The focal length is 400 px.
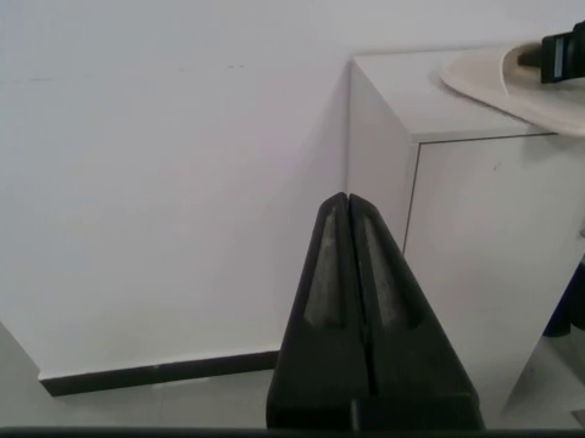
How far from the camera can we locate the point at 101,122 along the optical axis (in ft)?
1.972

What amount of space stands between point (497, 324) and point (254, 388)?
0.583 meters

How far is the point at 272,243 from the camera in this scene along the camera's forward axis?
2.547 feet

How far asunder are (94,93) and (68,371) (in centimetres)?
70.3

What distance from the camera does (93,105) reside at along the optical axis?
0.585 m

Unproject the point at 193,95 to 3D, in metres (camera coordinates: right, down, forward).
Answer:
(-0.142, -0.178, 0.587)

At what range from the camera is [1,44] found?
53.0 cm

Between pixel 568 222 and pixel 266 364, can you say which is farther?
pixel 266 364

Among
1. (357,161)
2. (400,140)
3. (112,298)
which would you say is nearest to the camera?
(400,140)

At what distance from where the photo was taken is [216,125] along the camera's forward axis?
618 millimetres

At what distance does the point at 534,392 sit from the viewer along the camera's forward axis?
31.03 inches

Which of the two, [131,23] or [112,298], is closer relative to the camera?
[131,23]

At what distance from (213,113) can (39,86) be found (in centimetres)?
23.3

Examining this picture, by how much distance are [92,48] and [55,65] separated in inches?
2.23

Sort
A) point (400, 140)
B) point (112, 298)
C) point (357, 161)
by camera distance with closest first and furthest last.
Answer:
point (400, 140), point (357, 161), point (112, 298)

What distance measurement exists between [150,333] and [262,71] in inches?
25.02

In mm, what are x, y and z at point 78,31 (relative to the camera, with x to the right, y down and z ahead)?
(-273, -241, 526)

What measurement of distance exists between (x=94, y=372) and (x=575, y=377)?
107.2cm

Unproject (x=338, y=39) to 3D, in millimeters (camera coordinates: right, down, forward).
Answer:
(64, -250, 555)

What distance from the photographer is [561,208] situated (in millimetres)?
419

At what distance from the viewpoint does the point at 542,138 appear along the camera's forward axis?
36.6cm

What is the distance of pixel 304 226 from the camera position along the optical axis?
0.754m
